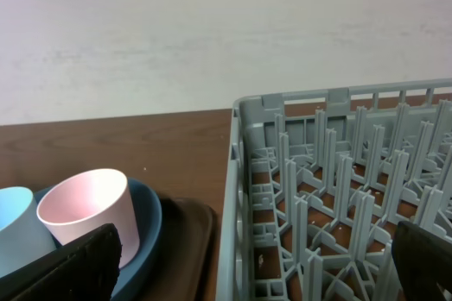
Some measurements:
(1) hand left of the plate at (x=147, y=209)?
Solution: No
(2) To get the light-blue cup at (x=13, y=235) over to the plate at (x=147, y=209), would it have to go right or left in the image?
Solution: Right
